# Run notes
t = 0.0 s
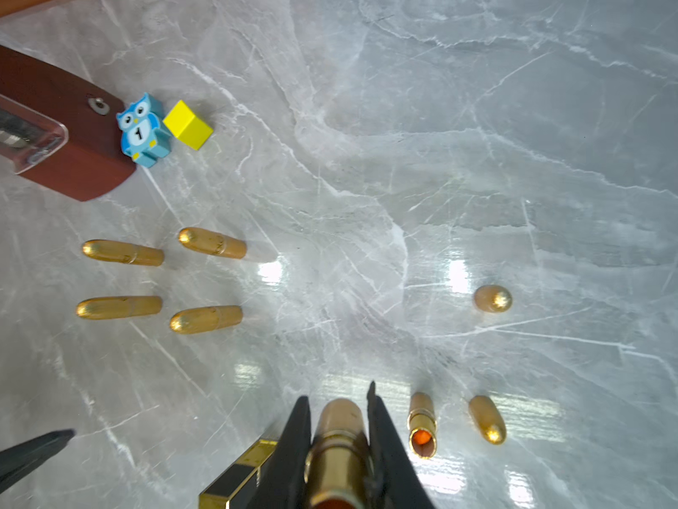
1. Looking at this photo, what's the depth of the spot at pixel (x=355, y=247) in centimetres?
25.7 centimetres
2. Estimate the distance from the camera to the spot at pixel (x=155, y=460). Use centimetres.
28.8 centimetres
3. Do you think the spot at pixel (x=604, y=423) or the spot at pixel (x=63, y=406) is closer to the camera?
The spot at pixel (x=604, y=423)
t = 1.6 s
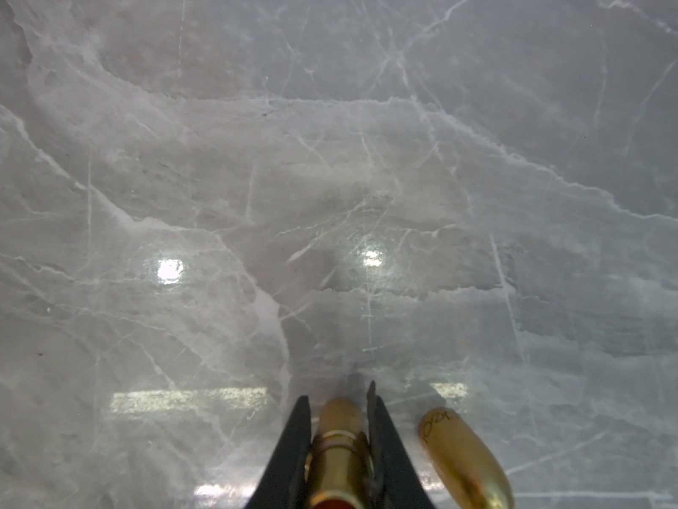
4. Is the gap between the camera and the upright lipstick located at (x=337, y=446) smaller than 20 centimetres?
Yes
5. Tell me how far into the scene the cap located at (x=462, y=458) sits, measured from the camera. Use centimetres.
9.3 centimetres
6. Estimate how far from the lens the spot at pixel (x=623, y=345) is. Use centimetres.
12.0 centimetres
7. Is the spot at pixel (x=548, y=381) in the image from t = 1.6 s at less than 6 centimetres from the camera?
No
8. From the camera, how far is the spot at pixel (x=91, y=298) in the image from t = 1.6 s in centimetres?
12.0 centimetres
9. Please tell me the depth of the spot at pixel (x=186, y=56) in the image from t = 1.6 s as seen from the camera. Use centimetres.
12.7 centimetres
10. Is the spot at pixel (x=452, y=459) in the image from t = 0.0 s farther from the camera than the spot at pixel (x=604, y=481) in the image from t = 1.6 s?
Yes
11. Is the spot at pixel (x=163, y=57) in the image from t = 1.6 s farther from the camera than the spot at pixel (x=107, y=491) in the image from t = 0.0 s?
No
